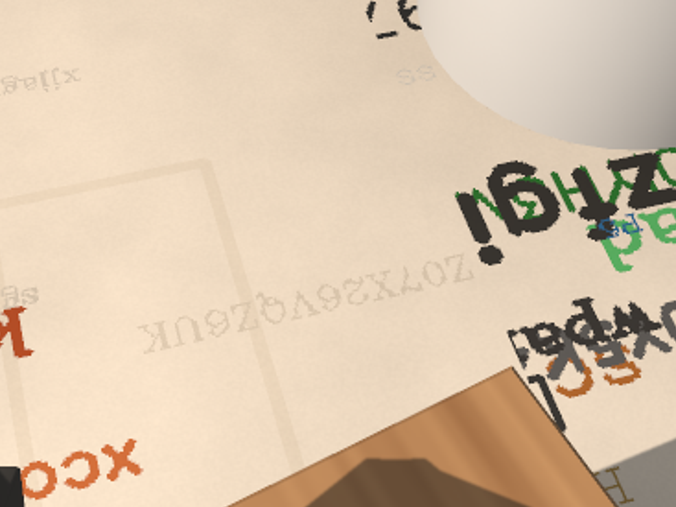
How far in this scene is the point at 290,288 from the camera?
0.767 feet

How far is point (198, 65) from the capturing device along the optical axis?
27.1cm

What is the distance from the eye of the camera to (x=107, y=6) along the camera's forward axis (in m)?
0.282

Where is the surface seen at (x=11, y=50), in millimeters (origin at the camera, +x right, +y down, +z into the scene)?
(-75, -47, 273)

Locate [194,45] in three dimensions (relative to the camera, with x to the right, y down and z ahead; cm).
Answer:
(-3.3, -4.8, 27.5)

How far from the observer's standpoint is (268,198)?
0.813 feet

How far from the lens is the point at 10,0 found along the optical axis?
283 millimetres

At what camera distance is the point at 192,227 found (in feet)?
0.796

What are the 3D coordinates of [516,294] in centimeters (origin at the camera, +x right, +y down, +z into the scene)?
(3.6, 0.8, 23.4)

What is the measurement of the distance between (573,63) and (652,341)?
59 mm

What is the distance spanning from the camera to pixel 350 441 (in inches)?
8.39

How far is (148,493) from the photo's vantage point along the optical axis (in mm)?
206

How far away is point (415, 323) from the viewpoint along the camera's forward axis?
0.752 ft
